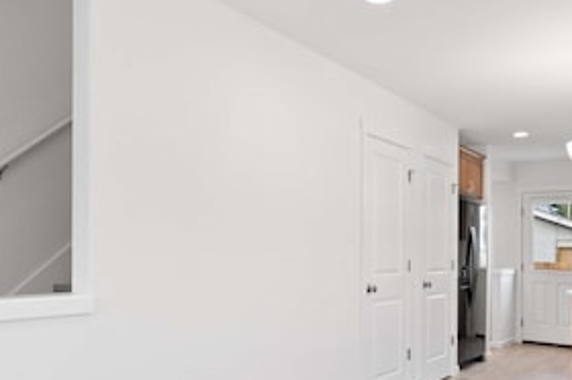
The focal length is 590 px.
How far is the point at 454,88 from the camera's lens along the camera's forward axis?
5.00 m

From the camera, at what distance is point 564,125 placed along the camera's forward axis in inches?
254

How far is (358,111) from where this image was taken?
181 inches

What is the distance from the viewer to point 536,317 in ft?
28.2

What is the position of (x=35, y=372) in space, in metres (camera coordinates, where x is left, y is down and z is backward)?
(0.99, 0.72, -2.24)

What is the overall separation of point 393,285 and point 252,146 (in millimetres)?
2073

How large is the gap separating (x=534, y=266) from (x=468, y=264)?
9.06 ft

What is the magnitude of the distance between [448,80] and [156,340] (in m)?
3.16

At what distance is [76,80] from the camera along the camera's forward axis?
259cm

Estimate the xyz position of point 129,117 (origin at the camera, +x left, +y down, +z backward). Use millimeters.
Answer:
(712, -318, -2722)

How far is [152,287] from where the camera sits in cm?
276

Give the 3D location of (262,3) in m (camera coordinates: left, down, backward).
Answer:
(0.13, -1.00, -3.38)

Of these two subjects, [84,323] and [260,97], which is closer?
[84,323]

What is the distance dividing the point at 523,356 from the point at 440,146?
10.7 feet

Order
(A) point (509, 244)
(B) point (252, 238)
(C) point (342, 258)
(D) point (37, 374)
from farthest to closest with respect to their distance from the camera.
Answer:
(A) point (509, 244)
(C) point (342, 258)
(B) point (252, 238)
(D) point (37, 374)

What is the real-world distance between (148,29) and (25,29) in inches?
50.8

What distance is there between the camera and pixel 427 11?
3.46 m

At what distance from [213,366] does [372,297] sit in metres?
1.85

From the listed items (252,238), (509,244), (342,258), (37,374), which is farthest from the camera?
(509,244)

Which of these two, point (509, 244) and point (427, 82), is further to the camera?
point (509, 244)

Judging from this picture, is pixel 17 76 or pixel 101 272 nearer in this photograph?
pixel 101 272

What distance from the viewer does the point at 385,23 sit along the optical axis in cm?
365

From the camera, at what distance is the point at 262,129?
142 inches
